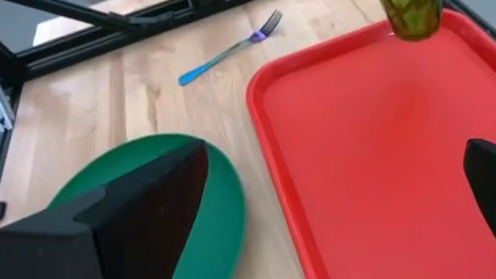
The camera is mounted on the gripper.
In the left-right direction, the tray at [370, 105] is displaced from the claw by eight centimetres to the right.
